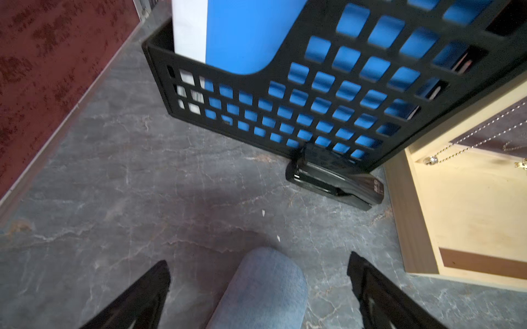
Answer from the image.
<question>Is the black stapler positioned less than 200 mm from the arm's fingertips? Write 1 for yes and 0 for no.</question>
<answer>1</answer>
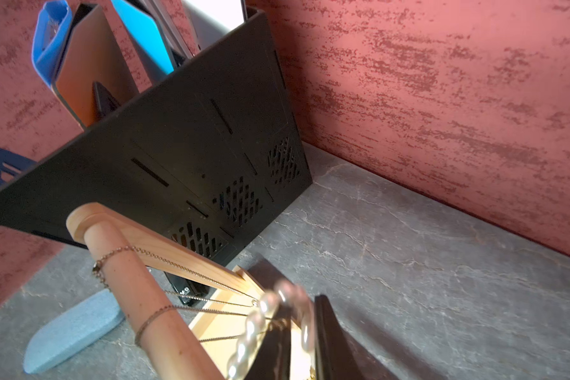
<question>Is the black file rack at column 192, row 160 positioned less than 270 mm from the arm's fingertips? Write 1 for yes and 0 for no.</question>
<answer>1</answer>
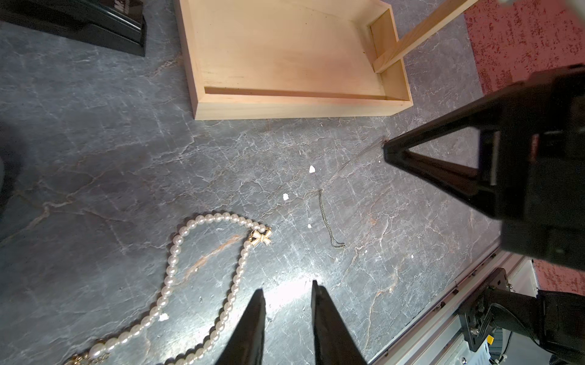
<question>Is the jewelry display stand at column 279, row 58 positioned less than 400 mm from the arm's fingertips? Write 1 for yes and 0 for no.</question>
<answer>1</answer>
